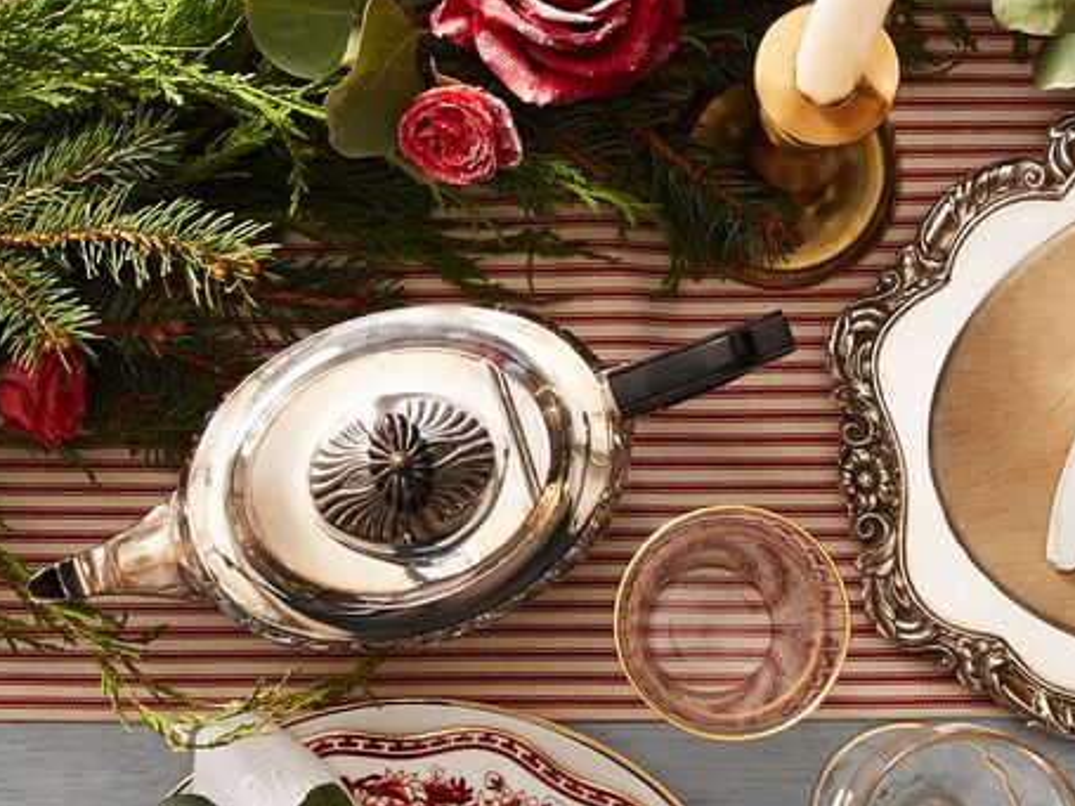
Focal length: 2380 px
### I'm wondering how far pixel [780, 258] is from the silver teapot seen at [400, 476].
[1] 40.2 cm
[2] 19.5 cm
2

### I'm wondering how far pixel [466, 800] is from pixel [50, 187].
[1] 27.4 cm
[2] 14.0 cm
1

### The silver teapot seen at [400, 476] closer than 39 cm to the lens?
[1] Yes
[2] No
2

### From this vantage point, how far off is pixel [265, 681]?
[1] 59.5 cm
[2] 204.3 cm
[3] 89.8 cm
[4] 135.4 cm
3

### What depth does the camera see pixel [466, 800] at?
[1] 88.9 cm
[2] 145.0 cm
1

